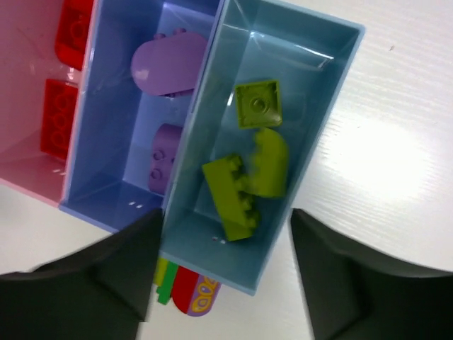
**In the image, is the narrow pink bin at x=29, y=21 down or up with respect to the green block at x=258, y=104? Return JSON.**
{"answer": "up"}

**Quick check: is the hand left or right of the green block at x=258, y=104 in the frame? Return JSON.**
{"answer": "left"}

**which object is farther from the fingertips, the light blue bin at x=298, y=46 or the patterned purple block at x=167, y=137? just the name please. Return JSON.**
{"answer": "light blue bin"}

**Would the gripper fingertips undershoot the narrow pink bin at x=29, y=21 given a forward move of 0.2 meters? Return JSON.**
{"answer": false}

